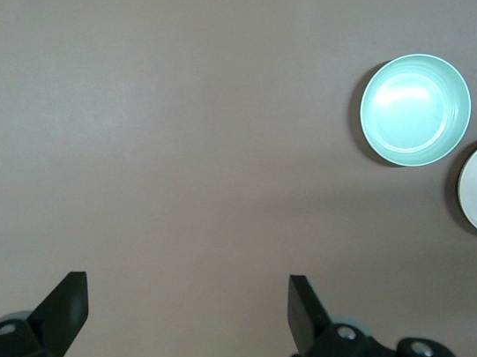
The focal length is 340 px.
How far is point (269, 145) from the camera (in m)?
0.63
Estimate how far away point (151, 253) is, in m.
0.65
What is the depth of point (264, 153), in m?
0.63
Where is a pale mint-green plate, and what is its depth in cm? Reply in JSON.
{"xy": [415, 106], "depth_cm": 62.0}
